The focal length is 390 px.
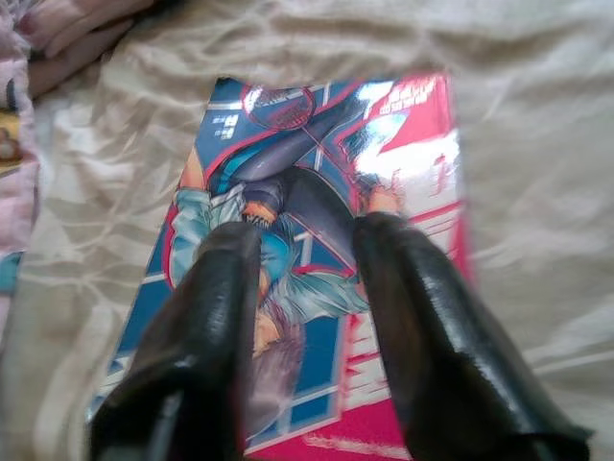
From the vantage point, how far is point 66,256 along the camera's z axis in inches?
7.76

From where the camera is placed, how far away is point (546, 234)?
0.157 metres

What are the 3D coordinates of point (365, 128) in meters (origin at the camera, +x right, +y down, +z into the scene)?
(0.030, -0.051, 0.199)

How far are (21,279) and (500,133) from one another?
0.252 m

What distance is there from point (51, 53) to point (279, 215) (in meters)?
0.243

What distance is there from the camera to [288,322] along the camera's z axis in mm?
149

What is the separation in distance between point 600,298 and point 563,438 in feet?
0.374

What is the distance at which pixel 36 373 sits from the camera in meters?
0.163

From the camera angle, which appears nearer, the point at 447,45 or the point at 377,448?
the point at 377,448

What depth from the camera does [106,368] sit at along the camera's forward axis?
15.8cm

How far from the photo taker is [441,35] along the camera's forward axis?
0.790 ft

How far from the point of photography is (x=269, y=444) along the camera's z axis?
128 mm

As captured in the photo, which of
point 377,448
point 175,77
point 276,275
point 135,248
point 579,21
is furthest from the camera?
point 175,77

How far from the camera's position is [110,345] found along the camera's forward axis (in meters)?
0.163

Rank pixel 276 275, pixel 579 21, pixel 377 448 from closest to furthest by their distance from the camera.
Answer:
pixel 377 448
pixel 276 275
pixel 579 21

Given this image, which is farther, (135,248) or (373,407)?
(135,248)

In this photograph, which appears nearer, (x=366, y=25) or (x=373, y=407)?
(x=373, y=407)

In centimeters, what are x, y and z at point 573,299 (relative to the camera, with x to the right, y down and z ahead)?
(10.0, 2.7, 14.2)

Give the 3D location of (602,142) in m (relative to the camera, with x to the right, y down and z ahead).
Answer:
(0.137, -0.038, 0.176)

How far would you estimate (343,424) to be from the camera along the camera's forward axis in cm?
12.6

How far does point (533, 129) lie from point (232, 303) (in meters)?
0.184

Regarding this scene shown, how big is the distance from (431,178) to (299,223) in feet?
0.208

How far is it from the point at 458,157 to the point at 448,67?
0.075m
